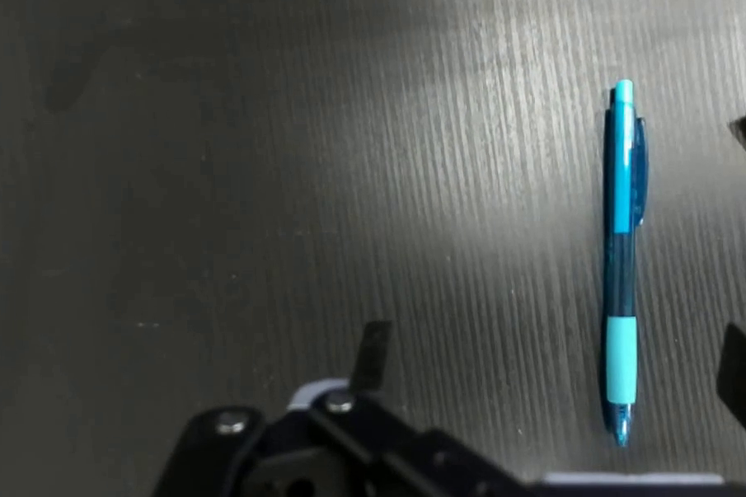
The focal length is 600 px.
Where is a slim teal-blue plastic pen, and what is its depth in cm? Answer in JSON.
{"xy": [621, 264], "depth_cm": 22.8}
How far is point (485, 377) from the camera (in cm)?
22.8
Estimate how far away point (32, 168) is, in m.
0.214
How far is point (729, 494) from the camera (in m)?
0.093
